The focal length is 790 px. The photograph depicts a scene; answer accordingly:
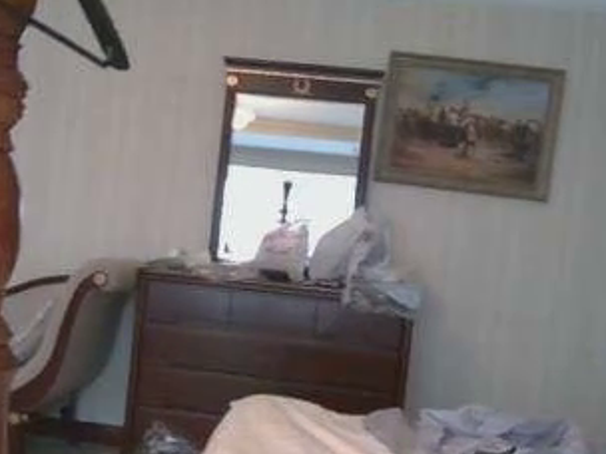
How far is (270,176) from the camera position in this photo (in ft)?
12.288

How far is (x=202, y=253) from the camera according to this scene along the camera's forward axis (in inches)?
144.17

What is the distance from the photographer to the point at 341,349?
3.250 metres

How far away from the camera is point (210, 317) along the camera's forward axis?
10.710 ft

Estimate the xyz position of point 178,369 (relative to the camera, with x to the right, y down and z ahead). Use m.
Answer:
(-0.524, 0.600, 3.250)

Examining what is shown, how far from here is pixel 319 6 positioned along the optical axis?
3.835 meters

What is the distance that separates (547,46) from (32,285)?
267.6 cm

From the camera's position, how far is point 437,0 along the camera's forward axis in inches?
150.88

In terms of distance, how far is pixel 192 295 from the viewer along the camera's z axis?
3270 mm

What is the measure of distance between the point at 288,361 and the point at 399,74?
1482 mm

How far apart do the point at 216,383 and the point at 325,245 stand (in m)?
0.749

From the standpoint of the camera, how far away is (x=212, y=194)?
378.1 centimetres

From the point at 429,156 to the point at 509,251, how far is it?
1.919 ft

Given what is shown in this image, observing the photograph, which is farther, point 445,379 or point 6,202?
point 445,379

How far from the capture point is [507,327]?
12.261ft

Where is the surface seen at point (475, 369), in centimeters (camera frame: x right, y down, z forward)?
(81.0, 67.6, 372.5)

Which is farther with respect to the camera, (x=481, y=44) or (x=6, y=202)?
(x=481, y=44)

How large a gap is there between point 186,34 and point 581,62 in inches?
73.25

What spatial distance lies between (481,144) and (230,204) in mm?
1211

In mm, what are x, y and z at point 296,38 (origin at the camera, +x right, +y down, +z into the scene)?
(-38, -891, 3827)

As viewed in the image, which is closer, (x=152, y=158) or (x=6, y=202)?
(x=6, y=202)
